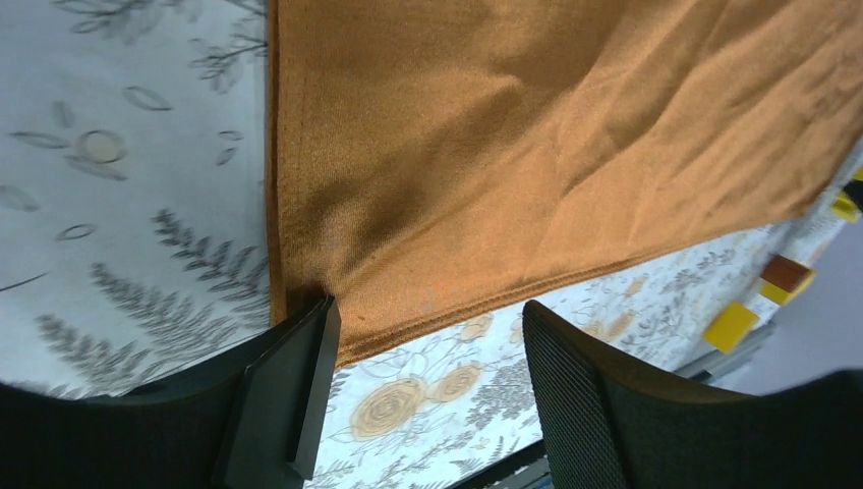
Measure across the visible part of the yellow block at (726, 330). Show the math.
Actual size ≈ 5.0 cm
Opposite edges: (713, 345), (747, 308)
Apparent size = √((747 − 713)² + (345 − 308)²) = 50 px
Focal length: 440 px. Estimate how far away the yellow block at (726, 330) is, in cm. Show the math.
Distance from the camera = focal length × actual size ÷ apparent size = 440 × 5.0 ÷ 50 = 44.0 cm
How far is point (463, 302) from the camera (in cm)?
19.1
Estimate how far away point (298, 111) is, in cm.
11.0
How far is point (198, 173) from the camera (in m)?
0.106
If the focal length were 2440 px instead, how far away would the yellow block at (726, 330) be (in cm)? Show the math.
Distance from the camera = focal length × actual size ÷ apparent size = 2440 × 5.0 ÷ 50 = 244.0 cm
